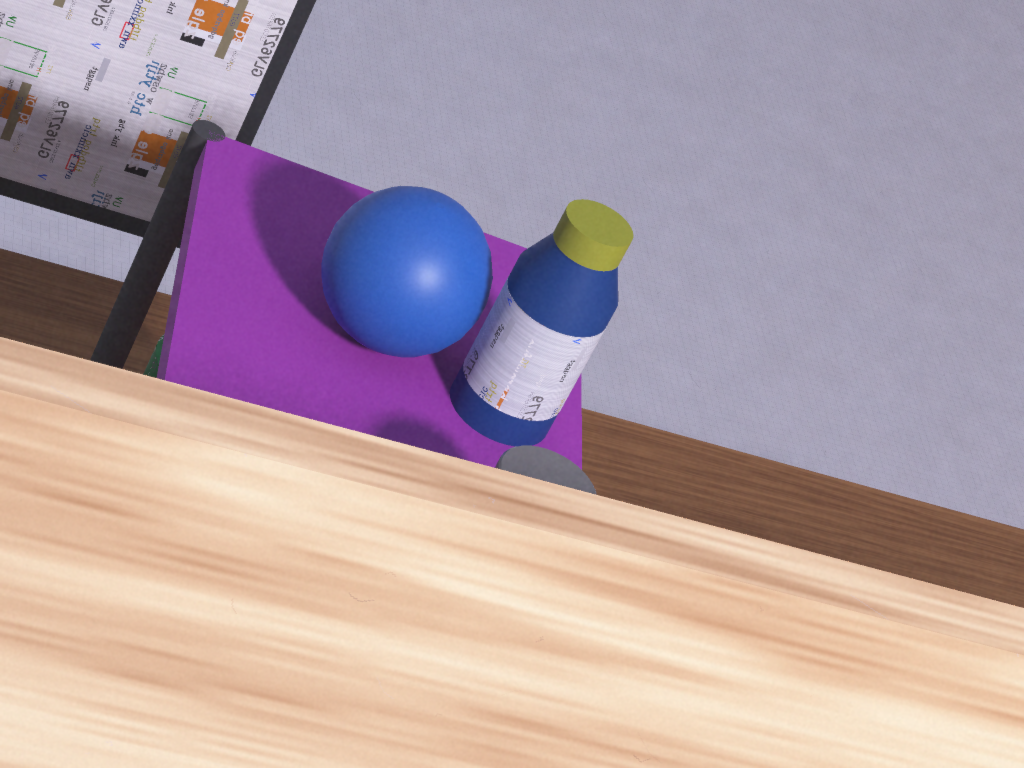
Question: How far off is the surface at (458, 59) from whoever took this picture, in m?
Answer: 3.53 m

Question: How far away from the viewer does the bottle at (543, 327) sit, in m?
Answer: 1.26 m

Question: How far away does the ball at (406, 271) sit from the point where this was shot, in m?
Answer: 1.26 m

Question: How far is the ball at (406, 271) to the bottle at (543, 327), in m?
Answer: 0.06 m

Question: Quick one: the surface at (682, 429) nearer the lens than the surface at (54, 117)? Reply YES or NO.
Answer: NO

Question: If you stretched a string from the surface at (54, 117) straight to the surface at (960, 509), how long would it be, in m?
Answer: 1.80 m

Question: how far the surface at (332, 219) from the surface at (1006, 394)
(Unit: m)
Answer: 2.18 m

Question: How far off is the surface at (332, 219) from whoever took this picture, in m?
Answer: 1.37 m

